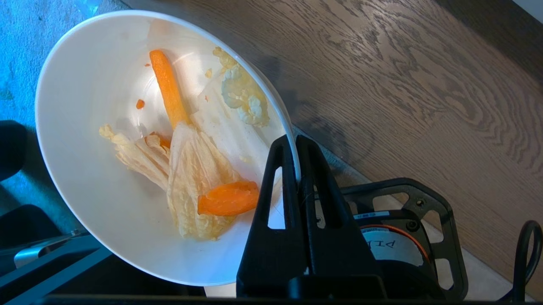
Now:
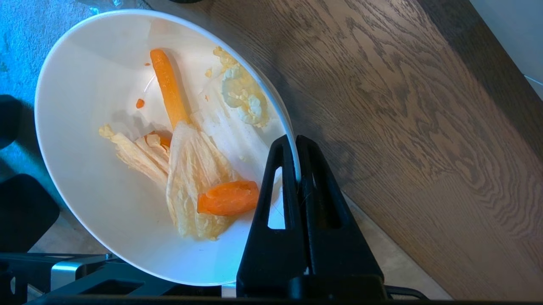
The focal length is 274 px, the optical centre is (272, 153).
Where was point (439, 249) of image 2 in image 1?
[458, 207]
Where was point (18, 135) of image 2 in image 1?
[24, 164]
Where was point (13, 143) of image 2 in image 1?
[19, 173]
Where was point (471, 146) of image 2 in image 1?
[455, 77]
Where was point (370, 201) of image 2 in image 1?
[369, 163]
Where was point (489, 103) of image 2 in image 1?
[460, 26]
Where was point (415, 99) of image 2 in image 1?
[386, 39]
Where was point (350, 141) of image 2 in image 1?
[334, 98]
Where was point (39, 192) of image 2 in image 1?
[45, 221]
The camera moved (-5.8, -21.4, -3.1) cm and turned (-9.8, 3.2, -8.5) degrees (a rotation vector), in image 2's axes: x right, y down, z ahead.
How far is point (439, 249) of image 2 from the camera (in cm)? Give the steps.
Same point in image 1: (458, 207)
Lens distortion: small
Corrected for the turn = (458, 207) rotated by (9.8, -3.2, 8.5) degrees = (426, 183)
Shift in y = 183 - 249 = -66 px
Pixels from centre = 183 - 153 = 30 px
Depth = (focal length · move down - pixels from centre · move ahead) / shift = (274 · (-21.4) - 30 · (-3.1)) / (-66) = (-5863.6 - (-93)) / (-66) = -5770.6 / (-66) = 87.4 cm
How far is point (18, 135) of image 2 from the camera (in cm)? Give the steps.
Same point in image 1: (24, 164)
Lens distortion: small
Corrected for the turn = (24, 164) rotated by (9.8, -3.2, 8.5) degrees = (-6, 75)
Shift in y = 75 - 135 = -60 px
Pixels from centre = 75 - 153 = -78 px
Depth = (focal length · move down - pixels from centre · move ahead) / shift = (274 · (-21.4) - (-78) · (-3.1)) / (-60) = (-5863.6 - 241.8) / (-60) = -6105.4 / (-60) = 101.8 cm
